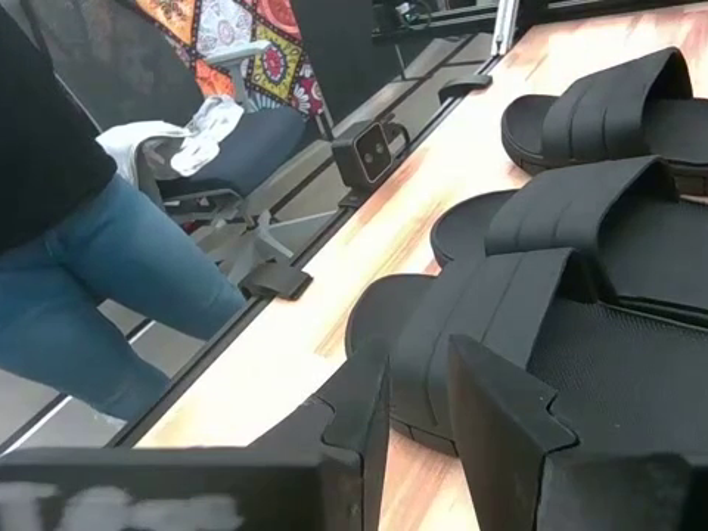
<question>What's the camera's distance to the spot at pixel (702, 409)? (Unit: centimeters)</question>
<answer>17.4 cm.</answer>
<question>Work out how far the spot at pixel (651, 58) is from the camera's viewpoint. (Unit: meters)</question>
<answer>0.331 m.</answer>
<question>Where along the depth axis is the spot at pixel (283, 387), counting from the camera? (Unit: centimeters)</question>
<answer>28.8 cm.</answer>
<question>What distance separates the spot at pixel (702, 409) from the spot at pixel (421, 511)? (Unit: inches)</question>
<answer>4.7 in.</answer>
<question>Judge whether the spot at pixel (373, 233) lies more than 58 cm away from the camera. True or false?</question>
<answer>False.</answer>
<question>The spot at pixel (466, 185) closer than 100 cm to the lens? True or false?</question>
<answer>True.</answer>
